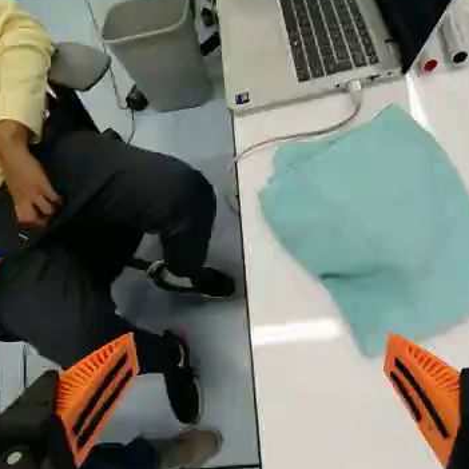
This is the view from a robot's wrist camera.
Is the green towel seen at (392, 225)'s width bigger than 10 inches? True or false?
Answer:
False
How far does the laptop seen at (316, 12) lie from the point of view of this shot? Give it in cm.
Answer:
45.1 centimetres
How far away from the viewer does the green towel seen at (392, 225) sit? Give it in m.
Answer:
0.305 metres
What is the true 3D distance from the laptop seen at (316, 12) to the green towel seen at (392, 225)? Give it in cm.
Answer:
35.8 centimetres
